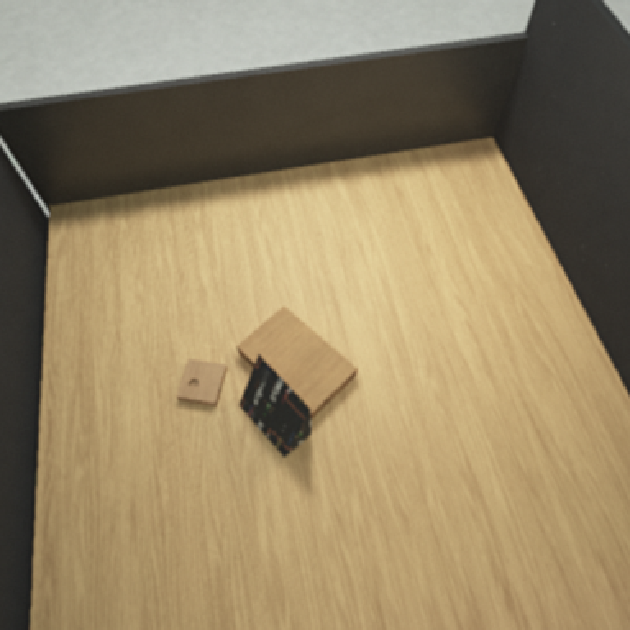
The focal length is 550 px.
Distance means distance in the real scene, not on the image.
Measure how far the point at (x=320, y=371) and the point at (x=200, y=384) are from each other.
225 millimeters

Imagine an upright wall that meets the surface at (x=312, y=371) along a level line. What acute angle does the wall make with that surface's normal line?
0°

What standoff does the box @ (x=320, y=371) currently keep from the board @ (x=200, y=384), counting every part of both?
35 millimeters

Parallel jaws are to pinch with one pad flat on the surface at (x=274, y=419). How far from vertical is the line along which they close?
63°

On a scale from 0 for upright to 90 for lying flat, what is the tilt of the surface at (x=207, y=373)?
89°

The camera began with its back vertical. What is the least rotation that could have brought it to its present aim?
60°

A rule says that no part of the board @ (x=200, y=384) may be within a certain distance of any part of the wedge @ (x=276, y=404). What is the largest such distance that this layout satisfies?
39 millimeters

